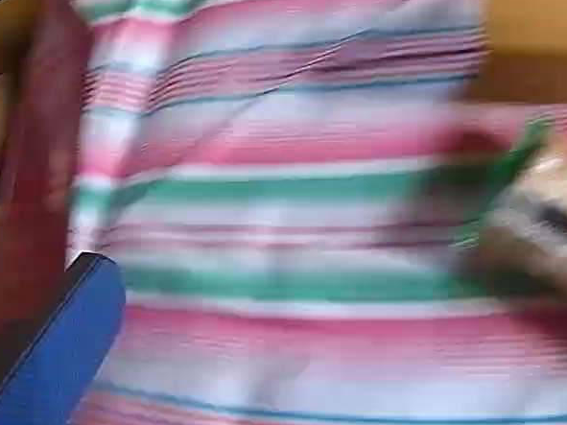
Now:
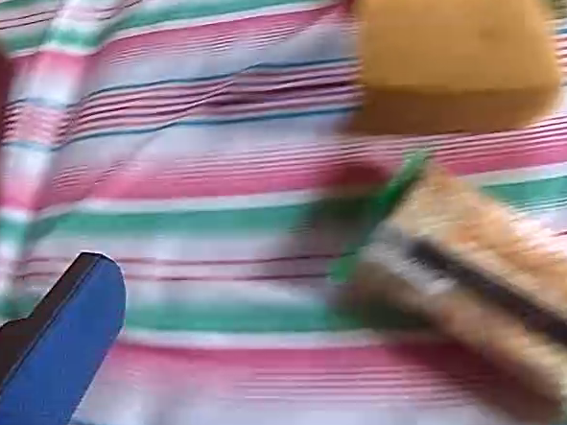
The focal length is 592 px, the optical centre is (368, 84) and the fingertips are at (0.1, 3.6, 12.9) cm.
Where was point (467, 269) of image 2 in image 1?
out of view
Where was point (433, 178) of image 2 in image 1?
[555, 146]
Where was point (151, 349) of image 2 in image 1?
[252, 320]
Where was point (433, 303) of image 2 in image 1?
[562, 267]
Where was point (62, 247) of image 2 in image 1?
[153, 213]
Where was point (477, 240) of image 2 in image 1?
out of view
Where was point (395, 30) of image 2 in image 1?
out of view
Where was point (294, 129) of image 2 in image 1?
[406, 95]
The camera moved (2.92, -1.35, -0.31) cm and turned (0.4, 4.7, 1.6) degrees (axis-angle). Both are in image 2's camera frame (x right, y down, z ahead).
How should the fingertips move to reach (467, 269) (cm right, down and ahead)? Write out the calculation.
Match in image 1: out of view, so can't triangulate
Depth by eye: about 19.3 cm
Right of the camera: about 3.4 cm
Down from the camera: about 6.3 cm
From the fingertips = (right, down, depth) - fingertips = (3.4, 6.3, 19.3) - (0.1, 3.6, 12.9) = (3.3, 2.7, 6.4) cm
Would closing now pinch that exact spot? no
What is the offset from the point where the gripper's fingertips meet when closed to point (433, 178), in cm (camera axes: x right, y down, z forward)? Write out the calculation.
Match in image 1: (555, 146)
Lens distortion: too large to triangulate
Depth by eye: about 22.1 cm
Right of the camera = (x - centre x) * depth / focal length = (433 - 368) * 22.1 / 592 = 2.4 cm
Down from the camera = (y - centre y) * depth / focal length = (178 - 84) * 22.1 / 592 = 3.5 cm
From the fingertips = (right, down, depth) - fingertips = (2.4, 3.5, 22.1) - (0.1, 3.6, 12.9) = (2.3, -0.1, 9.2) cm
Would closing now pinch that exact spot? no
